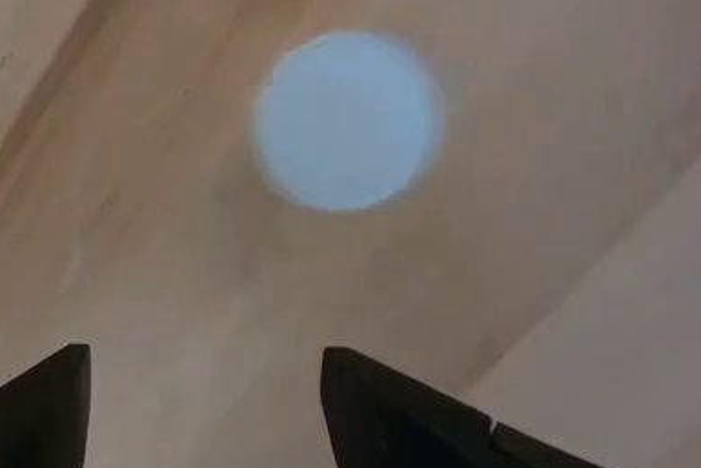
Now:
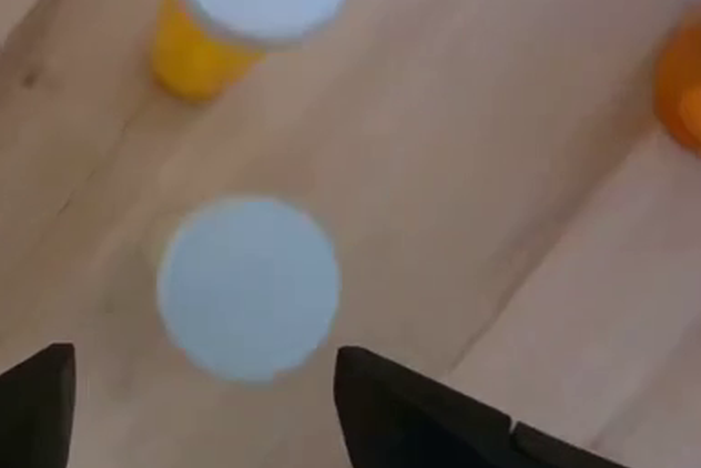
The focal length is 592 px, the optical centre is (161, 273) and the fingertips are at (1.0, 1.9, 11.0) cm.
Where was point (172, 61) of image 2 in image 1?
out of view
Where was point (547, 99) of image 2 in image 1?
out of view
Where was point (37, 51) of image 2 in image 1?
out of view
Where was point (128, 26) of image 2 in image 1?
out of view
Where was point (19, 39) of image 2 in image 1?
out of view
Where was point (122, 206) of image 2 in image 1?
[243, 86]
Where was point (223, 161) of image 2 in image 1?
[345, 31]
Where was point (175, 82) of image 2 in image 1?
out of view
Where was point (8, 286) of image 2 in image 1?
[137, 171]
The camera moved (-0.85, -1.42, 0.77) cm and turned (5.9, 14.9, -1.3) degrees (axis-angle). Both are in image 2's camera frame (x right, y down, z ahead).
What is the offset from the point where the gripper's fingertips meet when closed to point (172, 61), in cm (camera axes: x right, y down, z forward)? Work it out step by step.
In image 1: out of view, so can't triangulate
Depth ≈ 12.3 cm
Right of the camera = (x − centre x) × depth / focal length = (172 − 161) × 12.3 / 592 = 0.2 cm
Down from the camera = (y − centre y) × depth / focal length = (61 − 273) × 12.3 / 592 = -4.4 cm
From the fingertips = (right, down, depth) − fingertips = (0.2, -4.4, 12.3) − (1.0, 1.9, 11.0) = (-0.8, -6.3, 1.3) cm
If I closed now, would that point be between the fingertips? no
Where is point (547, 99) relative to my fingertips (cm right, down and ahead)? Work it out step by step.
In image 1: out of view, so can't triangulate
Depth ≈ 15.1 cm
Right of the camera ≈ 10.0 cm
Down from the camera ≈ -4.5 cm
From the fingertips = (right, down, depth) − fingertips = (10.0, -4.5, 15.1) − (1.0, 1.9, 11.0) = (9.0, -6.4, 4.1) cm
If I closed now, would that point be between the fingertips? no
